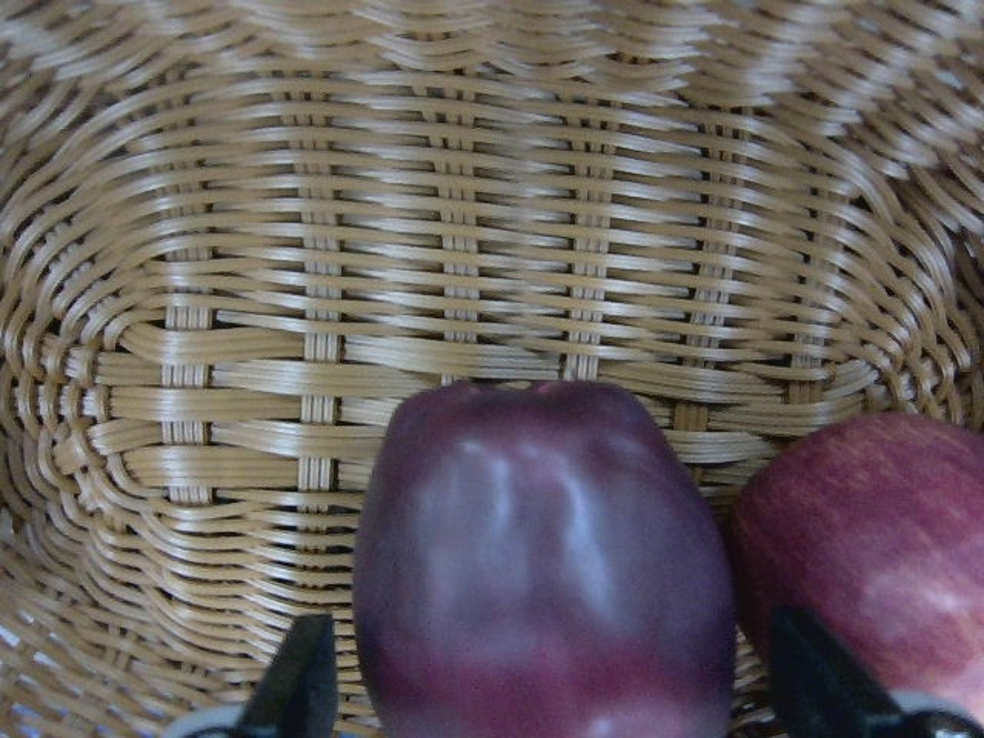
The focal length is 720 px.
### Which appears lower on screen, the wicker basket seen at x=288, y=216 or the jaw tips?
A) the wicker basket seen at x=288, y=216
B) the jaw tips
B

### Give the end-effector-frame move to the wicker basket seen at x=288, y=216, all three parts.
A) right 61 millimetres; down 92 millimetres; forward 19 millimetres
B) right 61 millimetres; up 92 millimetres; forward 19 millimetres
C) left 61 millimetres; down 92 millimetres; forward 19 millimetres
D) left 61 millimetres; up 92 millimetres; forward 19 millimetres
D

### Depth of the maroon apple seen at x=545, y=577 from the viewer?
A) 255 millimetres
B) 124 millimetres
B

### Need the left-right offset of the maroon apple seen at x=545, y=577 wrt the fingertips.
left 3 millimetres

